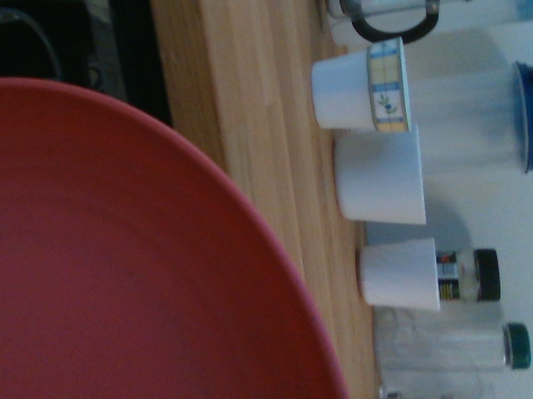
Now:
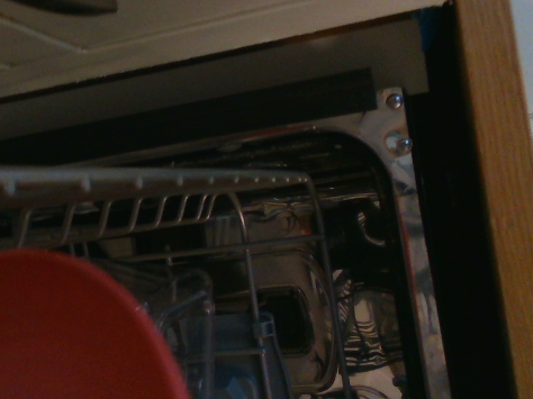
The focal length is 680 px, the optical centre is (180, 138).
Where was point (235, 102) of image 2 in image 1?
out of view
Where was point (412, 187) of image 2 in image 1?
[106, 20]
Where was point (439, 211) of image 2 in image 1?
[133, 45]
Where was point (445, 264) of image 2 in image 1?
[143, 98]
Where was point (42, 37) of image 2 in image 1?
out of view
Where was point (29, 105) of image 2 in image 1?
out of view
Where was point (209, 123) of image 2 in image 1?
out of view
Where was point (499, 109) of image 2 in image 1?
out of view
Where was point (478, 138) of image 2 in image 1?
out of view
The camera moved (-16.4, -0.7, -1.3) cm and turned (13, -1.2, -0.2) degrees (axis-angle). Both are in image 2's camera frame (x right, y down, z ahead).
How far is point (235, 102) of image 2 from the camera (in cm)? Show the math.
In image 1: out of view, so can't triangulate
Depth ≈ 41.5 cm
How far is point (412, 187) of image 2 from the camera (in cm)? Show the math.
In image 1: (106, 20)
Lens distortion: small
With the camera's turn undone = (106, 20) rotated by (-13, 1.2, 0.2) degrees = (121, 175)
Disparity in x = 121 - 412 = -291 px
Pixels from centre = 121 - 180 = -59 px
Depth = (focal length × move right - pixels from centre × move ahead) / disparity = (680 × (-16.4) - (-59) × (-1.3)) / (-291) = (-11152 - 76.7) / (-291) = -11228.7 / (-291) = 38.6 cm
